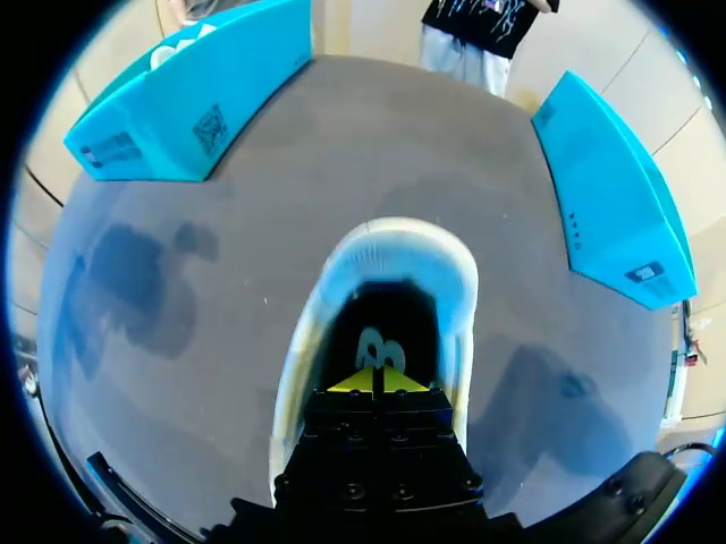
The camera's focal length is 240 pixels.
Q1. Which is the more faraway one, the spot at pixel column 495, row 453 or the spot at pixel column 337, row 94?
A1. spot at pixel column 337, row 94

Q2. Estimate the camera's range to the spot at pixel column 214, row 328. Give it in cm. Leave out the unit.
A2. 15.1

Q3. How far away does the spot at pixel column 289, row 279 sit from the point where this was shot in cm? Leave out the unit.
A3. 17.0

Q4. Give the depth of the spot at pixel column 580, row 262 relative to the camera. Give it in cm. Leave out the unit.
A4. 20.0

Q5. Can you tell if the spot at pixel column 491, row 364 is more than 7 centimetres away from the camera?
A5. Yes.

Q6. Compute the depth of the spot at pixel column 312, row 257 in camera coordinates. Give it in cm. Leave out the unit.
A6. 17.6

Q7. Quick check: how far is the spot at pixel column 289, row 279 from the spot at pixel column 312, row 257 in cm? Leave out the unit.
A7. 2.4

